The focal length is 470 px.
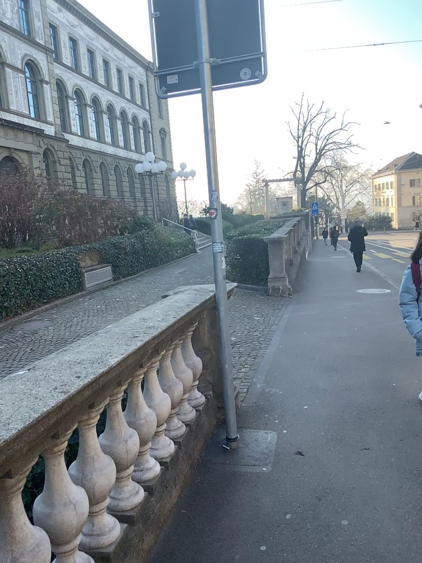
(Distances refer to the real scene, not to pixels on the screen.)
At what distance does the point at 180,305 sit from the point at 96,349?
97cm

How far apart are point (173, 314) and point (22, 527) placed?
4.54 ft

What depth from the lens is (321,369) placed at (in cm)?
496

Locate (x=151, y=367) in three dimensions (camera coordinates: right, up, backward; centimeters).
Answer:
(-31, -50, -251)

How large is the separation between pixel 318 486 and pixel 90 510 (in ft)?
4.78

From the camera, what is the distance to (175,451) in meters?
2.87

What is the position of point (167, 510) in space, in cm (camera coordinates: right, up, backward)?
(-23, -124, -246)

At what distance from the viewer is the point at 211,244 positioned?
10.00 ft

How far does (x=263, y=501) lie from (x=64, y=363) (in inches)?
61.3

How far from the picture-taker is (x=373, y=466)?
2.97 meters

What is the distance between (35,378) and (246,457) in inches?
78.7

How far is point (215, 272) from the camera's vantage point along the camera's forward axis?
124 inches

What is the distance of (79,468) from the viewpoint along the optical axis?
6.11 feet

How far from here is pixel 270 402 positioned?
412 cm

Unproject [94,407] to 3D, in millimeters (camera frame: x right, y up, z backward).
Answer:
(-422, -481, -1706)

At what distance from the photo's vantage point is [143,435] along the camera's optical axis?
2.42m

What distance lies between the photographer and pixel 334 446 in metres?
3.26

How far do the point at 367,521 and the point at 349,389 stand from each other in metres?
2.00
